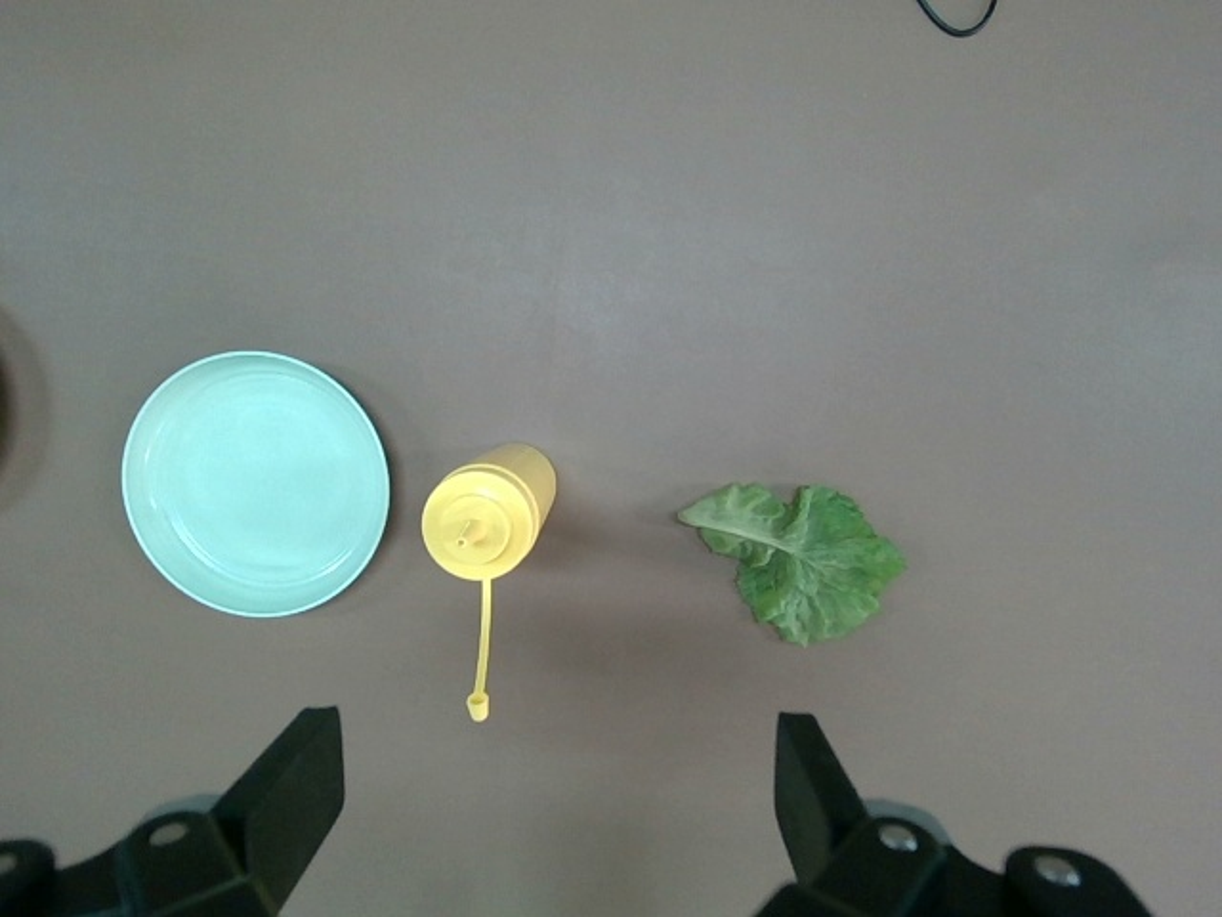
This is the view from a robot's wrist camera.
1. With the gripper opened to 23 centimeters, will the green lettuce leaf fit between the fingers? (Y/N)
Y
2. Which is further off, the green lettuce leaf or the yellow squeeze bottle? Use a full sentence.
Of the two, the green lettuce leaf and the yellow squeeze bottle, the farther is the green lettuce leaf.
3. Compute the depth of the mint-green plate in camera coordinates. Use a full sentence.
The mint-green plate is at a depth of 56.0 centimeters.
